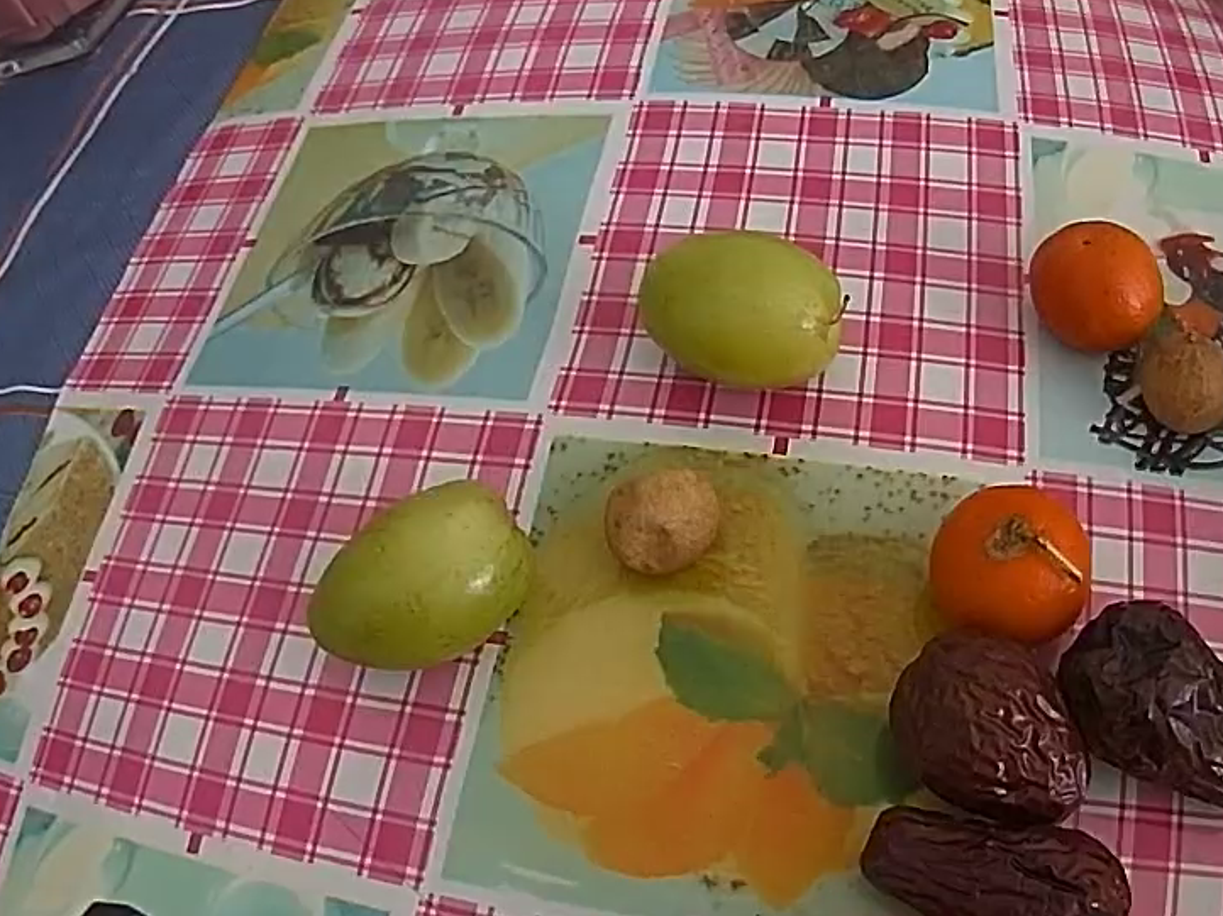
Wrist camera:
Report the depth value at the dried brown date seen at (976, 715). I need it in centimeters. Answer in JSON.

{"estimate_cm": 19.4}

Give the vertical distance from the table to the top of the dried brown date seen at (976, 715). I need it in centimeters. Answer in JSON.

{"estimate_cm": 2.6}

